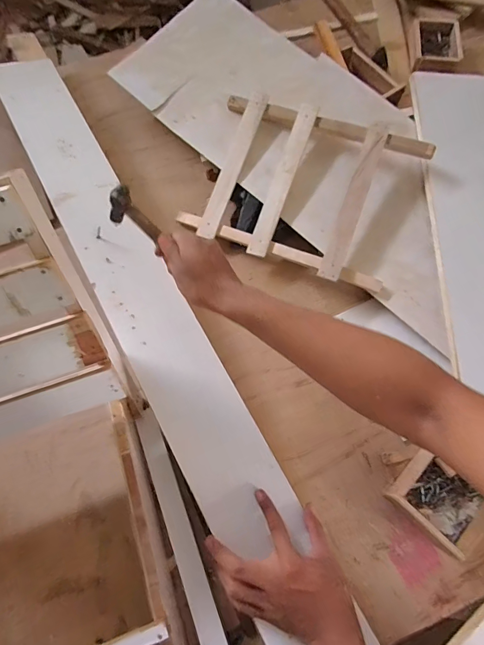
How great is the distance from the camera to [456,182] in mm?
624

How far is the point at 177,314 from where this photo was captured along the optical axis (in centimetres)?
54.3

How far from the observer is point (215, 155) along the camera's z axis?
2.256 ft

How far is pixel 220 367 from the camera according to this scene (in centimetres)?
52.8

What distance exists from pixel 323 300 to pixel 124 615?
534 mm

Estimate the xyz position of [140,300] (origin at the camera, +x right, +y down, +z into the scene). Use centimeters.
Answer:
(-15.4, -3.4, 54.9)

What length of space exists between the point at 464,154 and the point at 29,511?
90.0cm

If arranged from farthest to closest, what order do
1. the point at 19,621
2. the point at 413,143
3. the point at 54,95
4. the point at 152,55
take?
the point at 152,55
the point at 54,95
the point at 413,143
the point at 19,621

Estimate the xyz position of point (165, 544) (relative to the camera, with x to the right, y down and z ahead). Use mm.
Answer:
(-106, 309, 499)

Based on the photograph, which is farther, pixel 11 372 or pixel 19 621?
pixel 19 621

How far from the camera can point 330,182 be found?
63.8 centimetres

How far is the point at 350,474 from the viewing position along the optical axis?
0.533 m

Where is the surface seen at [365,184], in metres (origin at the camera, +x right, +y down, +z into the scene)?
(0.209, -0.234, 0.610)

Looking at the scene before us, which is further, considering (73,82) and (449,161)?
(73,82)

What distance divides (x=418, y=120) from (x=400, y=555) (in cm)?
72.7

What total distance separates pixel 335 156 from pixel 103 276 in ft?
1.481

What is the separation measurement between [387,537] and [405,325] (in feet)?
1.037

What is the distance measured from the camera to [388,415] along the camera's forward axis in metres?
0.363

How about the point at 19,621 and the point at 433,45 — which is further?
the point at 433,45

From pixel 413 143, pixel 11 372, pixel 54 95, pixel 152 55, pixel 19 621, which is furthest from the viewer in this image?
pixel 152 55

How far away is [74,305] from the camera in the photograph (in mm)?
408

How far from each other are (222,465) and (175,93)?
0.683 meters

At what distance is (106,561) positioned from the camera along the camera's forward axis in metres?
0.497
